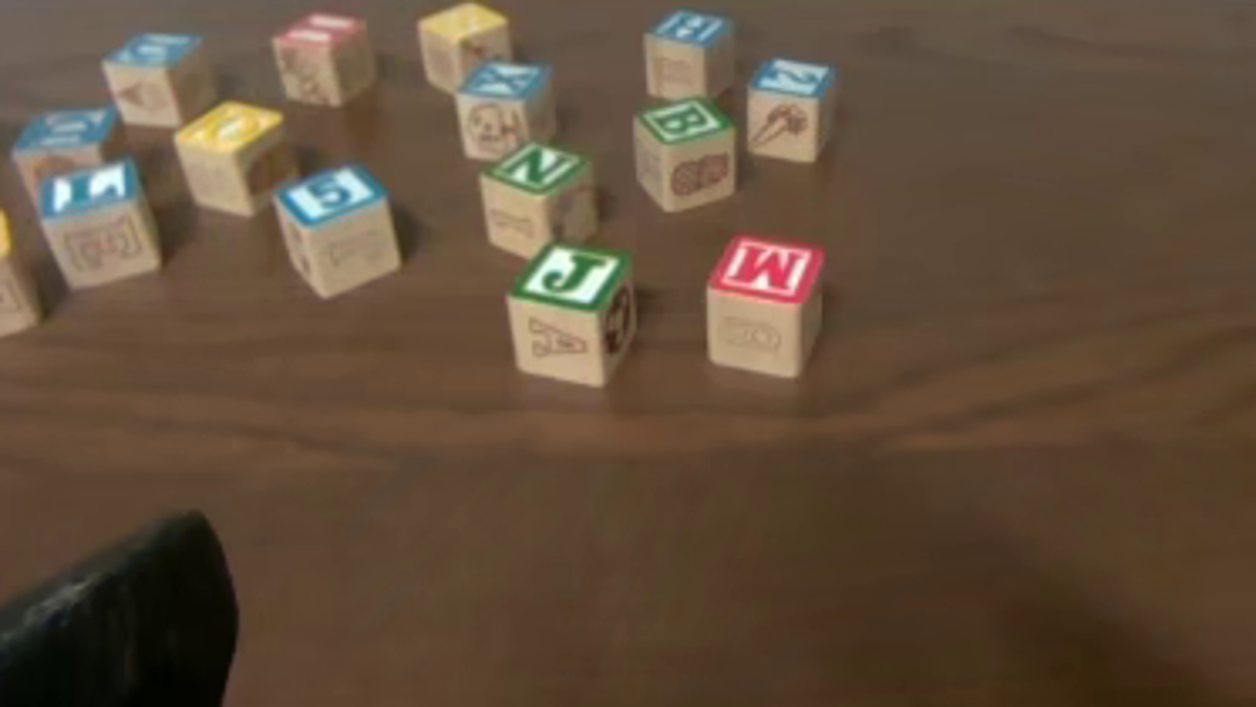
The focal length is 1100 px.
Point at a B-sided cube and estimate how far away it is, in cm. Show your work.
Pixel: (574, 297)
Endpoints: (561, 379), (582, 250)
Size in pixels = √((582 - 561)² + (379 - 250)²) = 131 px
True size ≈ 4.1 cm
Depth = focal length × true size / size in pixels = 1100 × 4.1 / 131 = 34.4 cm
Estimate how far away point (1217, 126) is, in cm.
47.7
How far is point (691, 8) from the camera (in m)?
0.580
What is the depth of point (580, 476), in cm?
30.9
